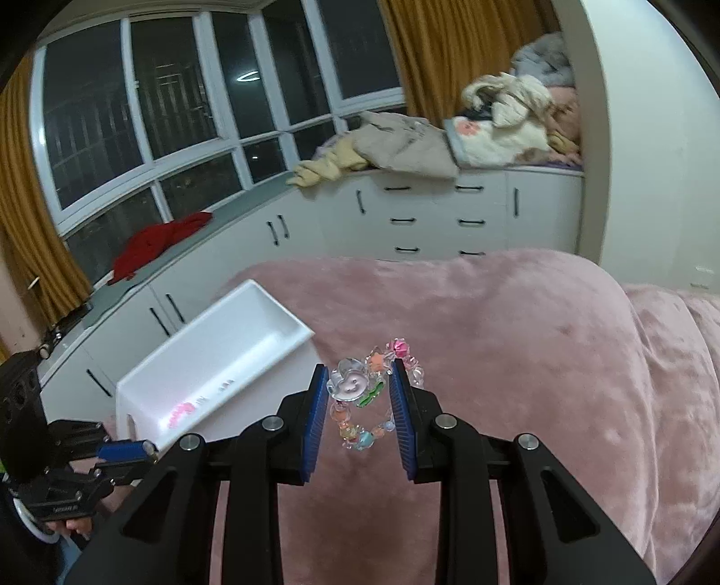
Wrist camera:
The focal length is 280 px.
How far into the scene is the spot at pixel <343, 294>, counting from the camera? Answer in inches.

Roughly 18.0 inches from the viewpoint.

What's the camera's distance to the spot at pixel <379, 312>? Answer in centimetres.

Estimated at 40.6 centimetres.

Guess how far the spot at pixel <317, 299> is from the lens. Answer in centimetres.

About 46.4 centimetres from the camera.

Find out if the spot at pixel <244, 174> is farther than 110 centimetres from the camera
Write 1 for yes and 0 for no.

1

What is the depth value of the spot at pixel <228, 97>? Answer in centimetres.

144.8 centimetres or so.

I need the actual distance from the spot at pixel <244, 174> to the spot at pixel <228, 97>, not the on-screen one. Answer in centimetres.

~64.1 centimetres

